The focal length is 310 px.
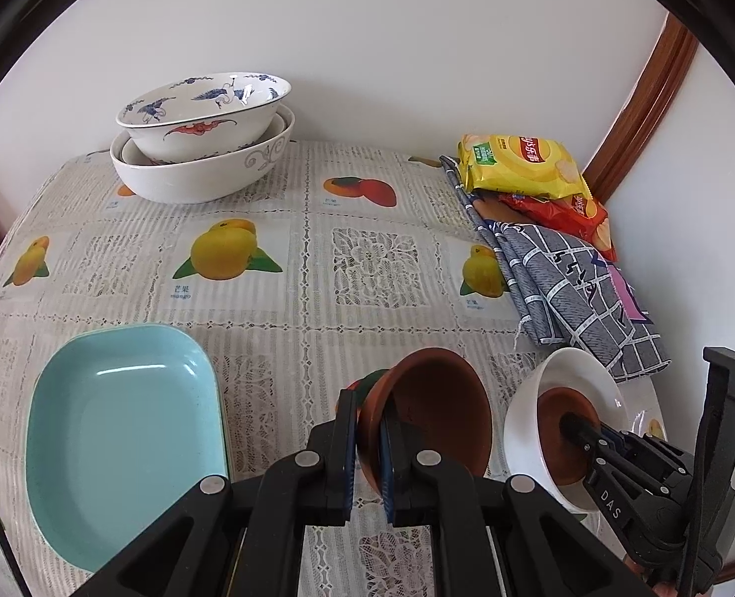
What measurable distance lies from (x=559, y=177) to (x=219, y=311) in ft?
1.332

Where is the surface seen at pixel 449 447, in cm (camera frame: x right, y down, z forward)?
(3.9, 6.9, 12.6)

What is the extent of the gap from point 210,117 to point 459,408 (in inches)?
10.02

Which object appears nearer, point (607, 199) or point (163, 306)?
point (163, 306)

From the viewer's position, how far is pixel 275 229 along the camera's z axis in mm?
254

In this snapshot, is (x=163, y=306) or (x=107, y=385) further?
(x=163, y=306)

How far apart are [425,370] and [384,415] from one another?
0.033m

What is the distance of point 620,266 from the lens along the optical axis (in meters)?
0.456

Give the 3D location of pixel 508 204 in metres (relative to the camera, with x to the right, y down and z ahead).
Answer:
(0.197, -0.136, 0.384)

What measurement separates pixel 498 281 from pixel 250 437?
0.876 feet

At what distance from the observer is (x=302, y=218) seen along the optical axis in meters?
0.271

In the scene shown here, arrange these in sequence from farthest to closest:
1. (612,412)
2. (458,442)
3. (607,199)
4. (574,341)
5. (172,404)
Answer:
1. (607,199)
2. (574,341)
3. (612,412)
4. (172,404)
5. (458,442)

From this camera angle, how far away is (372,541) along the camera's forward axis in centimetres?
13.7

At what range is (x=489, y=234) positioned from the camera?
1.072 ft

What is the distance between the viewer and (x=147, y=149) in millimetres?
192

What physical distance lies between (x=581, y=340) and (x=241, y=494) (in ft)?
0.855

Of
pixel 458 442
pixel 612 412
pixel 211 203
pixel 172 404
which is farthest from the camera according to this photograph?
pixel 211 203

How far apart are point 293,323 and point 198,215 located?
5.91 inches

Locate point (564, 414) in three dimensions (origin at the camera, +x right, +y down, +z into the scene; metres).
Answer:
(0.146, 0.082, 0.178)

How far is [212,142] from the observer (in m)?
0.206

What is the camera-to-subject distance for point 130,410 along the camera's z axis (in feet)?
0.445

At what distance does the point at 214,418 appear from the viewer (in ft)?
0.420

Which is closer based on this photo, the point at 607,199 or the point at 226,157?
the point at 226,157
